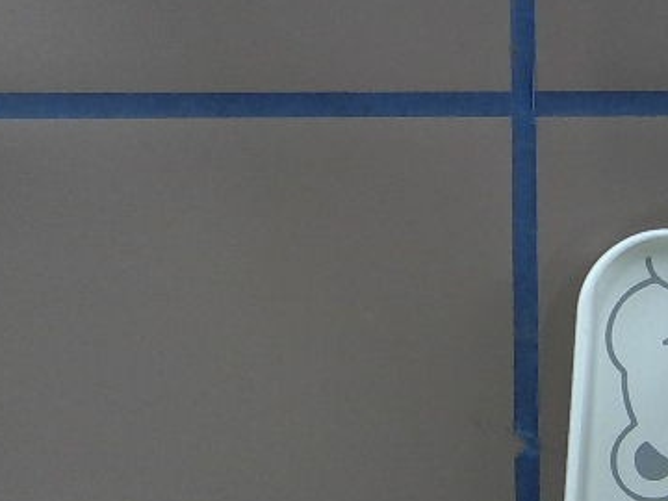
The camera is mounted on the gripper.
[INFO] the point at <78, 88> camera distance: 343 mm
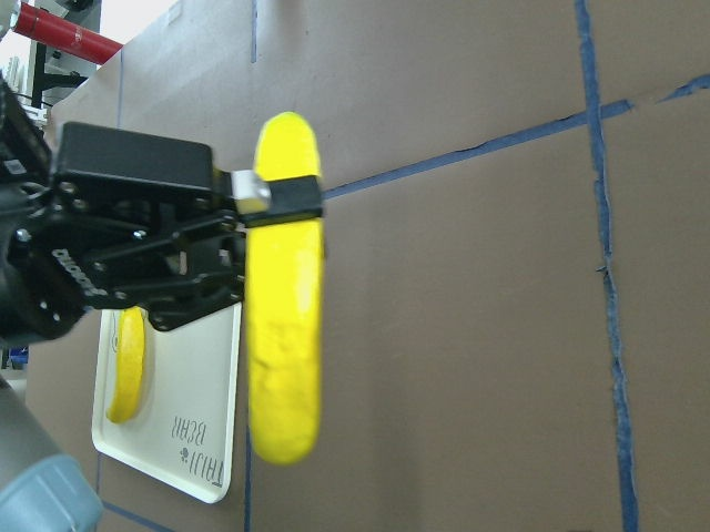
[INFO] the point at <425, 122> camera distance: 467 mm
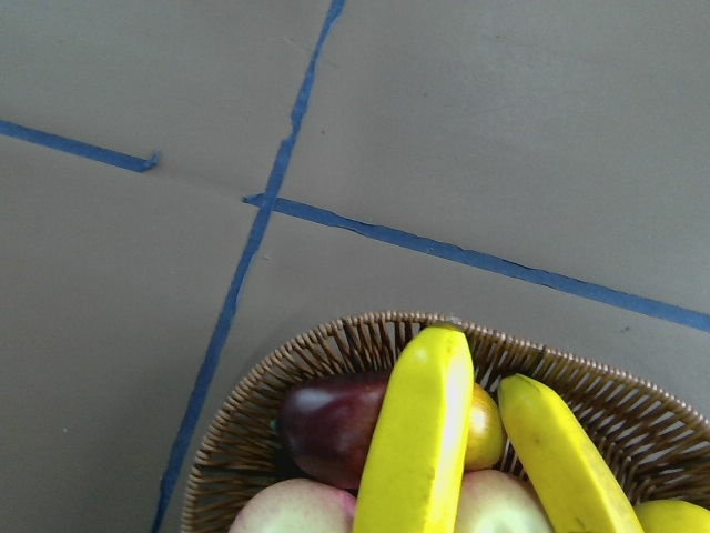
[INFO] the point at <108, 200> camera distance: 358 mm
